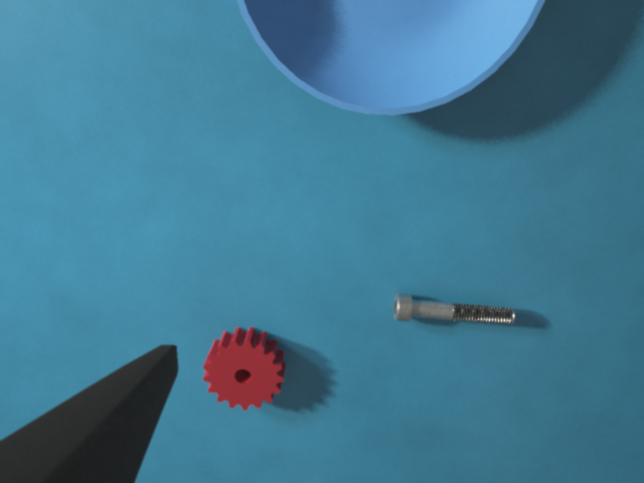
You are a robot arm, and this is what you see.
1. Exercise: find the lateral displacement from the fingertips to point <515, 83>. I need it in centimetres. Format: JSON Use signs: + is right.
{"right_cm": 7.1}
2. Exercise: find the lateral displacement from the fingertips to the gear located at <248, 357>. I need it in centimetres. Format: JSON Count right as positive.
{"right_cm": -6.6}
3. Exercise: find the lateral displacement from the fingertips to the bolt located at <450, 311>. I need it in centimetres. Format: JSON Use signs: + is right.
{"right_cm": 4.6}
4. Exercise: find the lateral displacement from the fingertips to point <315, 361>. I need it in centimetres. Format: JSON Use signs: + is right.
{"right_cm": -2.9}
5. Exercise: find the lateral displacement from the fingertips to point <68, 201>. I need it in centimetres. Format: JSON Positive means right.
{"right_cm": -16.2}
